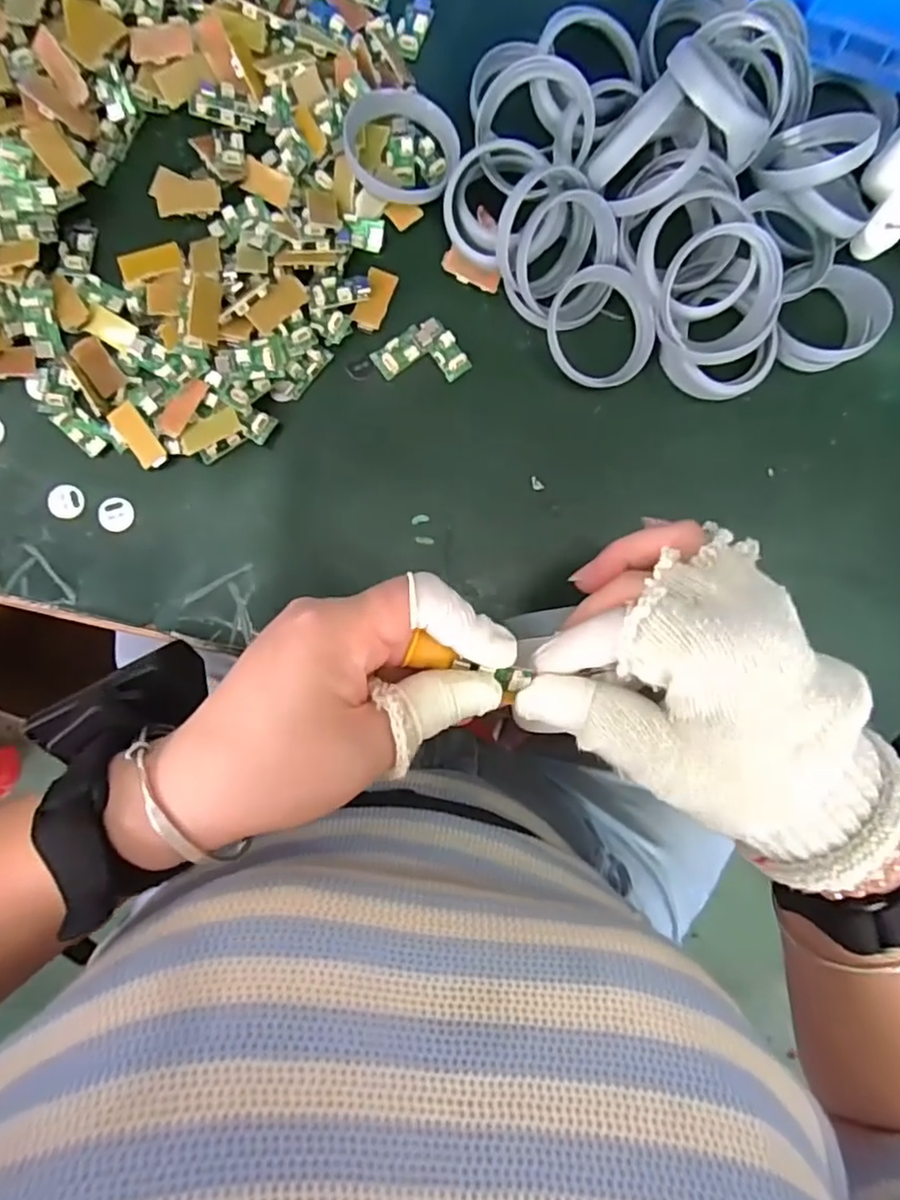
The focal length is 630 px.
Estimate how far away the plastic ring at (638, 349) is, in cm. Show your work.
Edge pixels: (600, 264), (600, 389)
Physical size ≈ 6.7 cm
Size in the image = 389 - 264 = 125 px
Distance = focal length · physical size / size in the image = 630 · 6.7 / 125 = 33.8 cm
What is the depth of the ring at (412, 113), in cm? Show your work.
Edge pixels: (342, 145), (460, 145)
Physical size ≈ 6.1 cm
Size in the image = 460 - 342 = 118 px
Distance = focal length · physical size / size in the image = 630 · 6.1 / 118 = 32.6 cm
